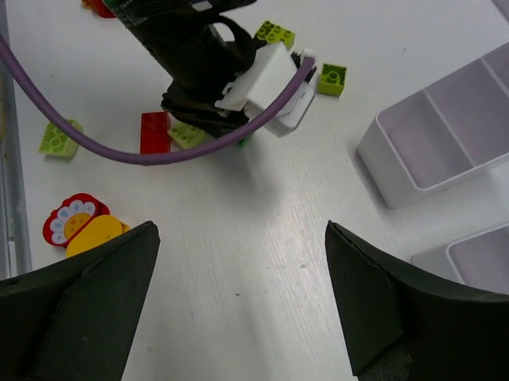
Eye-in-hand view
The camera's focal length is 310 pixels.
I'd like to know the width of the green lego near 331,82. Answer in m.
0.032

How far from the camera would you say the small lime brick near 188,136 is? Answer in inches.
14.5

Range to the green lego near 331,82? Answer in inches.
15.8

